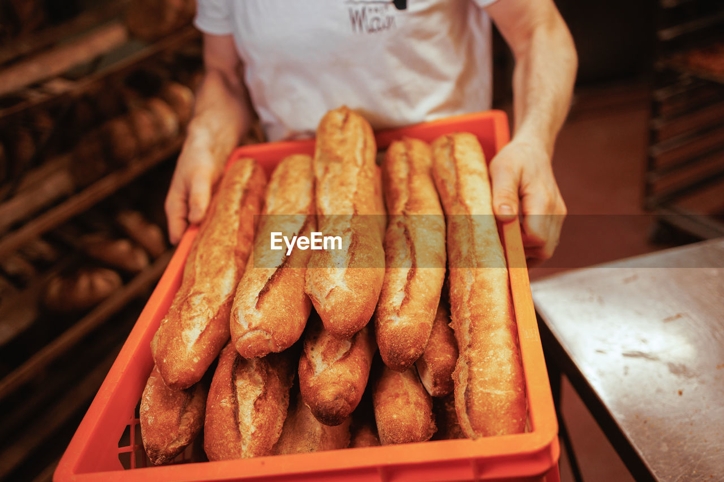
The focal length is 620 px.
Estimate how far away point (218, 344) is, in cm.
77.8
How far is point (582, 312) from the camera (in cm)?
103.5
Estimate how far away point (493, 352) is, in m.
0.696
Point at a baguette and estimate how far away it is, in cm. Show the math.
Location: (478, 294)
Edge pixels: (458, 135), (498, 433)
Apparent span = sqrt((498 - 458)**2 + (433 - 135)**2) = 301 px
Physical span ~ 36.0 cm
Distance from the camera = focal length * physical span / apparent span = 620 * 36.0 / 301 = 74.2 cm
